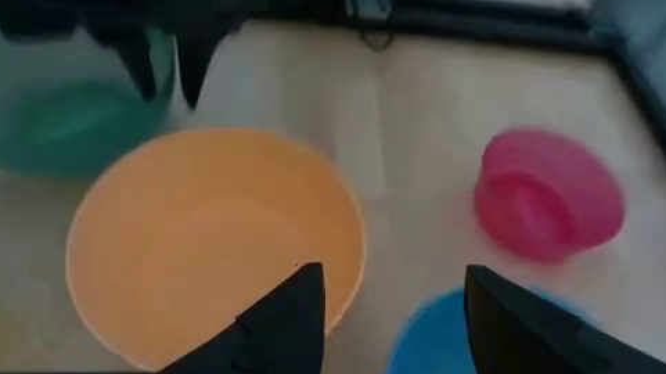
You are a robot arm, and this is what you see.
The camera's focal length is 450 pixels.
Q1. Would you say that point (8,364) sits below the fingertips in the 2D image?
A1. yes

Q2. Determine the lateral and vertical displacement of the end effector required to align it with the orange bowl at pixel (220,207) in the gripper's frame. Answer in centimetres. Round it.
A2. left by 11 centimeters / down by 6 centimeters

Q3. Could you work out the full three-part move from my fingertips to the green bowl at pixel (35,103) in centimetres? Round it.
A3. left by 27 centimeters / up by 1 centimeter / forward by 29 centimeters

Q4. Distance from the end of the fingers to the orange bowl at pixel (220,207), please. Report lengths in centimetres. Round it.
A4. 26 centimeters

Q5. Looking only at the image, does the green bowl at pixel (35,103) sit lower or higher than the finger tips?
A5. higher

